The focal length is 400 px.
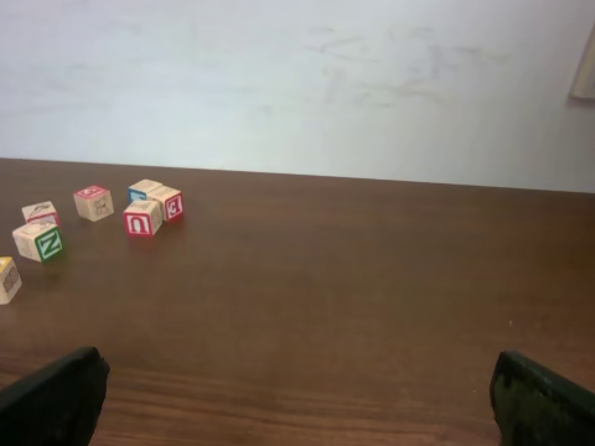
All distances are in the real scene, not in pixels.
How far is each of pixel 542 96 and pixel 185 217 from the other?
510 mm

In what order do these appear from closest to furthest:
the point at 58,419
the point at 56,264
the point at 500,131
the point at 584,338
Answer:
the point at 58,419, the point at 584,338, the point at 56,264, the point at 500,131

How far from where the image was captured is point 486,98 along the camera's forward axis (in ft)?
1.83

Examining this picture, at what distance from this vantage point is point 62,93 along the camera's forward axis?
588 millimetres

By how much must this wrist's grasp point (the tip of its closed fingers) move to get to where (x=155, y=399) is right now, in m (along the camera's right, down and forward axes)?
(-0.097, 0.087, 0.181)

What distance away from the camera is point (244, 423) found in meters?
0.26

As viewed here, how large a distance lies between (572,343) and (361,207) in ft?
0.92

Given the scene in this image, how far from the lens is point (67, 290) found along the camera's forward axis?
0.37 meters

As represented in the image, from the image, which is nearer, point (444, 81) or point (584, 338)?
point (584, 338)

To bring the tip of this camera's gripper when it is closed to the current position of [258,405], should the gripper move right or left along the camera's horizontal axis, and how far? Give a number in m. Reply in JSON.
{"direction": "left", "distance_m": 0.026}

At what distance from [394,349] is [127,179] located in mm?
458

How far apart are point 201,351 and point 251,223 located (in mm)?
205

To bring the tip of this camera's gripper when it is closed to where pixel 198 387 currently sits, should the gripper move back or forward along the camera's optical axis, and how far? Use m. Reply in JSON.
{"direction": "forward", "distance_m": 0.191}

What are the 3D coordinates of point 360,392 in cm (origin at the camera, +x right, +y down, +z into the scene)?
(4.5, 12.2, 28.9)

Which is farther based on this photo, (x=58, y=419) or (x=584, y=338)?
(x=584, y=338)

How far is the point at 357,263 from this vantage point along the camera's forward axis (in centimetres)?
43.0

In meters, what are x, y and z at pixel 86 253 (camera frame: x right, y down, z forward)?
(-0.224, 0.032, 0.424)

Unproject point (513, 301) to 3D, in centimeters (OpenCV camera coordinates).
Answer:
(20.7, 7.5, 38.3)

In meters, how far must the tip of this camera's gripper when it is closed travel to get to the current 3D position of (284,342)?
0.24

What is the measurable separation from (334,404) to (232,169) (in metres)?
0.43

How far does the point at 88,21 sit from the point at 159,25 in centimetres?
9.7

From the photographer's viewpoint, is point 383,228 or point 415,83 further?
point 415,83

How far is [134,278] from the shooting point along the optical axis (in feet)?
1.28

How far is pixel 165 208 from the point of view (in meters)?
0.48

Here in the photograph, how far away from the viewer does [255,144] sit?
61.2 centimetres

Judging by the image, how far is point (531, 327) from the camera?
354 mm

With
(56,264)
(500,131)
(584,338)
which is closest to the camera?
(584,338)
